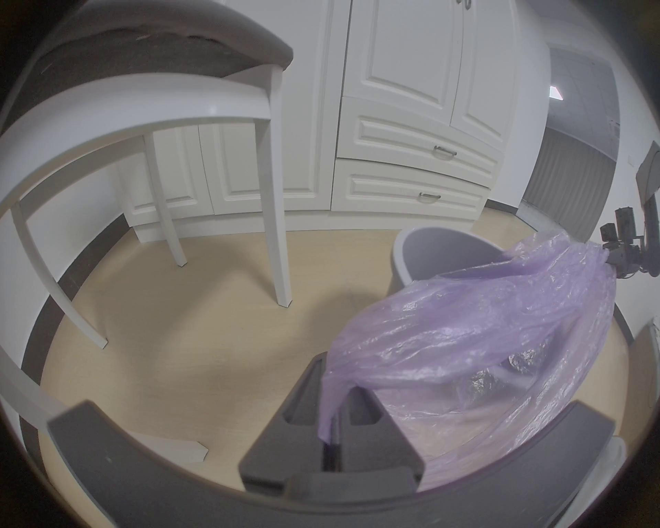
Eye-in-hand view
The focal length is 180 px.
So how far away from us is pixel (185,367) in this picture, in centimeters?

That's 24.5cm.

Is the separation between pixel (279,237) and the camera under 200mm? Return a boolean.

False

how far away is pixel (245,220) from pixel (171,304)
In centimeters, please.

Roughly 35.3cm.

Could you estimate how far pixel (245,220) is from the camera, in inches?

The depth is 22.6in.

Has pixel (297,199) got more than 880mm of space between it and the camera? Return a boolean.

False

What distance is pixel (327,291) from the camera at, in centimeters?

43.1cm from the camera.

